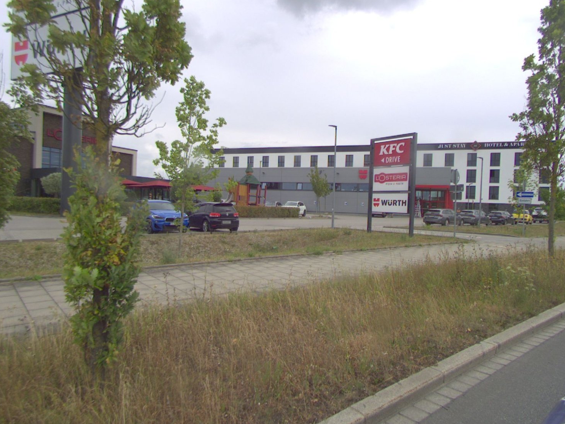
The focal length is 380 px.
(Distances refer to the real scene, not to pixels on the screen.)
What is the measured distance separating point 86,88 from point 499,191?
85.4m

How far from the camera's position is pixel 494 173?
76.9 m

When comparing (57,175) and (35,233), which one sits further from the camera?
(57,175)

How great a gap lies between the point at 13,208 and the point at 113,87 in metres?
34.0

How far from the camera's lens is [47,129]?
35.6 metres

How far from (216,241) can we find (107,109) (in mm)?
14262

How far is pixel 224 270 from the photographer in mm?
7754

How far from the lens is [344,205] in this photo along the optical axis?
5656 cm

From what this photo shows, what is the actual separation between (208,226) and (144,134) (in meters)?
15.2

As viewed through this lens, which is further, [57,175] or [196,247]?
[57,175]

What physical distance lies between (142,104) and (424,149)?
3308 inches

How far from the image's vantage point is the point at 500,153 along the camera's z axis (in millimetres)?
76375

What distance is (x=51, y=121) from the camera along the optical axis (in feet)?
118

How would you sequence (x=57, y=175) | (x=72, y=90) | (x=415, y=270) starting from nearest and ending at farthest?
(x=72, y=90) → (x=415, y=270) → (x=57, y=175)

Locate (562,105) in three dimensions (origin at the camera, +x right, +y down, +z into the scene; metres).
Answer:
(7.08, -2.59, 9.94)

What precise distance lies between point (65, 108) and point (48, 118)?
130 feet

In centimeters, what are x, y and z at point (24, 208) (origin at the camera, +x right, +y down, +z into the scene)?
(-2007, -25, 2887)

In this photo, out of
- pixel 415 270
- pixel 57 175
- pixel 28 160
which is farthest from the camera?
pixel 28 160

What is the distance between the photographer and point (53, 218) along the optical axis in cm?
2366

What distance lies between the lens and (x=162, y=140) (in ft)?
42.5

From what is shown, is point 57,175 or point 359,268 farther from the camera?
point 57,175

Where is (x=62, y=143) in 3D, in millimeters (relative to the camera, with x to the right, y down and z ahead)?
(-15174, -4511, 25689)

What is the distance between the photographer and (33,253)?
40.4 ft
